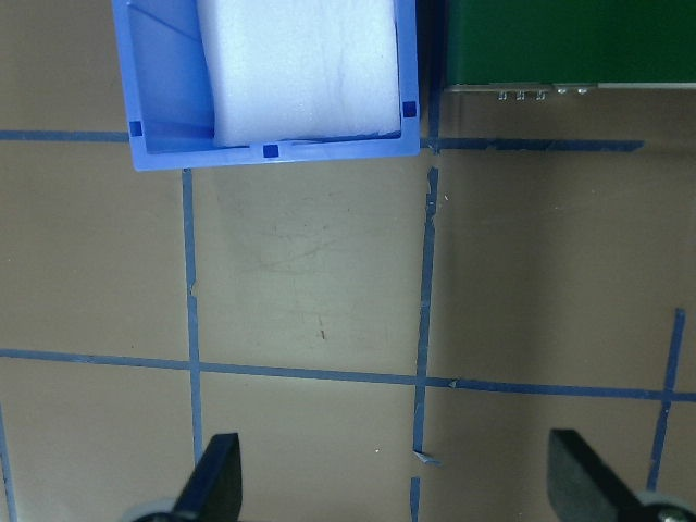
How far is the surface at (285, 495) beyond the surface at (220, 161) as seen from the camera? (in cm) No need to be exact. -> ~21 centimeters
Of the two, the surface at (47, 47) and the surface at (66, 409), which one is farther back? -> the surface at (66, 409)
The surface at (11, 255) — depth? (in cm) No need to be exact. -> ~53 centimeters
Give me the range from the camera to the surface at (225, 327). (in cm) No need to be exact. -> ~53 centimeters
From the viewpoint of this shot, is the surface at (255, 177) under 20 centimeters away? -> no
